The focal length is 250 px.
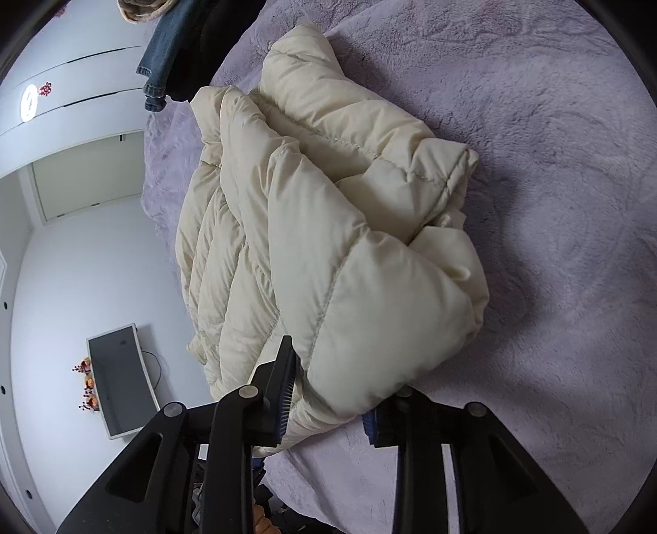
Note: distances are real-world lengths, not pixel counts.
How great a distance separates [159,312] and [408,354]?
2057 millimetres

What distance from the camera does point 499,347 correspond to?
93mm

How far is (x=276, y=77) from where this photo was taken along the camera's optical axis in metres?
0.121

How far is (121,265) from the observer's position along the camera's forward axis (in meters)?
1.752

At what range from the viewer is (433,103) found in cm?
8.5

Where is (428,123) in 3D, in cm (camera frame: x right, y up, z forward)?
(4.9, 7.2, 9.3)

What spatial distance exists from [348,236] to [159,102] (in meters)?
0.441

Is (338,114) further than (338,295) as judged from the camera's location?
Yes

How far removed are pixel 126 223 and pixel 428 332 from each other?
2.984 meters

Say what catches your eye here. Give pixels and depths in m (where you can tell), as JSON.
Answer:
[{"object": "jeans", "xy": [173, 49]}, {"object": "monitor", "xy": [119, 382], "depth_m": 1.148}]

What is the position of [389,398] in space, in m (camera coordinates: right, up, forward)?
(0.023, -0.040, 0.078)

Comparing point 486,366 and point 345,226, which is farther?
point 486,366

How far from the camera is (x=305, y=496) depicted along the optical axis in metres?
0.423

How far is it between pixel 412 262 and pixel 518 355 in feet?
0.250

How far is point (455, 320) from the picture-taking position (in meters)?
0.062

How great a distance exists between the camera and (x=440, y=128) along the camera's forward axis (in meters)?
0.089

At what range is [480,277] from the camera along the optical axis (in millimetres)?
69

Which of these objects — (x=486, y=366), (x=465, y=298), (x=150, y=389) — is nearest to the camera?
(x=465, y=298)
